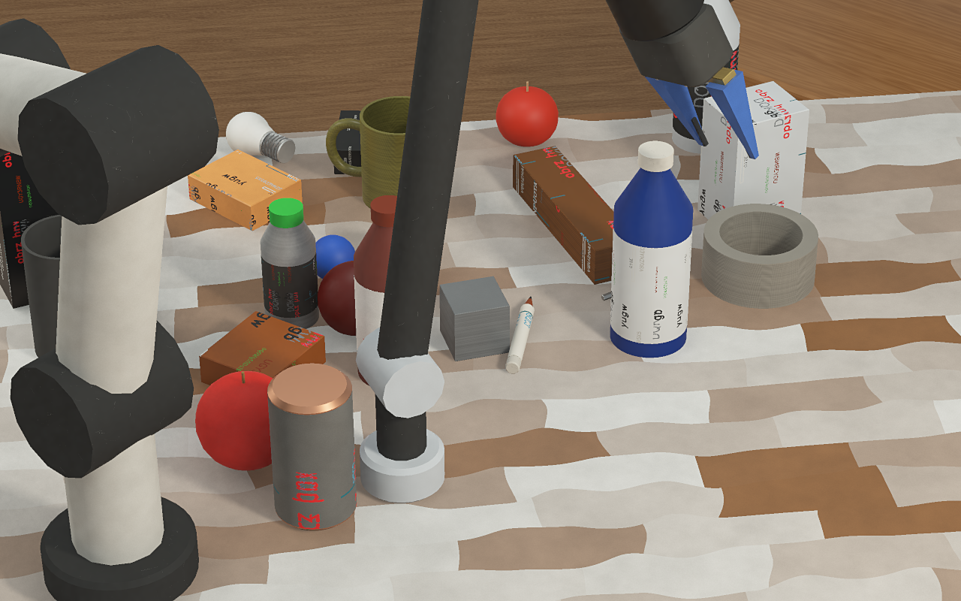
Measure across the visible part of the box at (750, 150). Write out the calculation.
Real size ≈ 9.7 cm
Edge pixels: (701, 148), (805, 154)
Size in the image = √((805 - 701)² + (154 - 148)²) = 104 px
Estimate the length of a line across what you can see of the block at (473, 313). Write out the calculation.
Real size ≈ 6.8 cm
Edge pixels: (468, 280), (481, 357)
Size in the image = √((481 - 468)² + (357 - 280)²) = 78 px
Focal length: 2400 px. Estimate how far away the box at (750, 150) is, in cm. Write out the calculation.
Depth = focal length × real size / size in the image = 2400 × 9.7 / 104 = 223.8 cm
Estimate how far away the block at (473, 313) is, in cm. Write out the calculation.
Depth = focal length × real size / size in the image = 2400 × 6.8 / 78 = 209.2 cm
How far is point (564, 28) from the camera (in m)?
4.154
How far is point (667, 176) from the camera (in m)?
2.039
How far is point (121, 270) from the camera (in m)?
1.656
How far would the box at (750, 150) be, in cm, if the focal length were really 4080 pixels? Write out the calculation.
Depth = focal length × real size / size in the image = 4080 × 9.7 / 104 = 380.5 cm
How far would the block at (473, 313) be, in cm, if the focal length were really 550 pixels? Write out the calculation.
Depth = focal length × real size / size in the image = 550 × 6.8 / 78 = 47.9 cm
